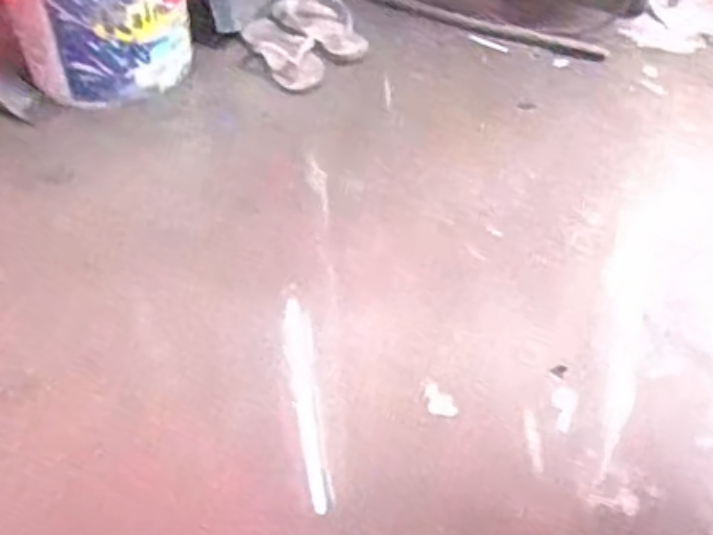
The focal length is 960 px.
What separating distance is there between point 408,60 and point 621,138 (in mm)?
403

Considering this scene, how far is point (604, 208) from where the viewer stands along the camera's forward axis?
155.9 centimetres

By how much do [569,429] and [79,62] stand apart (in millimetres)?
983

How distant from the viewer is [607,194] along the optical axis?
5.114 feet

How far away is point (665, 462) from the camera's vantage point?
102.6 cm

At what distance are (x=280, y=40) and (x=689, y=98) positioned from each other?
73.1cm

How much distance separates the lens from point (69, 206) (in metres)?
1.42

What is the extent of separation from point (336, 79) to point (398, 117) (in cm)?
14.2

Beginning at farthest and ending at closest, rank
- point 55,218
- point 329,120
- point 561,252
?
point 329,120 > point 561,252 > point 55,218

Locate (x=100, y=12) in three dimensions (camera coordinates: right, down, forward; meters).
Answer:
(-0.392, -0.393, 1.545)

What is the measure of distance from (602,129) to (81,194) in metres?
0.82

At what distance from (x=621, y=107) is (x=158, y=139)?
79.8 cm

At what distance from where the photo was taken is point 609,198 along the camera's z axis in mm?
1559

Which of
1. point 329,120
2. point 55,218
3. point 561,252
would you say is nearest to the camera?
point 55,218

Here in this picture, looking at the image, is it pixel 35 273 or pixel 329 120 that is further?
pixel 329 120

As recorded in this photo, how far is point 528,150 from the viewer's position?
156.8cm

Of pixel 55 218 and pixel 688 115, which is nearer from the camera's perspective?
pixel 55 218

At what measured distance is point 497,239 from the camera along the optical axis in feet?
4.95

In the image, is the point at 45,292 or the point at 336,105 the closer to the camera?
the point at 45,292

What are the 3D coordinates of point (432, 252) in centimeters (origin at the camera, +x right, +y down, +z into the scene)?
(12.3, -2.3, 152.5)

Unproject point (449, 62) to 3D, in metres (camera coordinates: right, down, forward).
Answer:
(0.165, -0.358, 1.678)

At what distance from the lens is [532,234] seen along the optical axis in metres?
1.52

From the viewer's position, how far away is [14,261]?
1.37m
